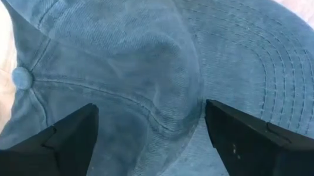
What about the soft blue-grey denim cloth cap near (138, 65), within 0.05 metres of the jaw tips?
Yes

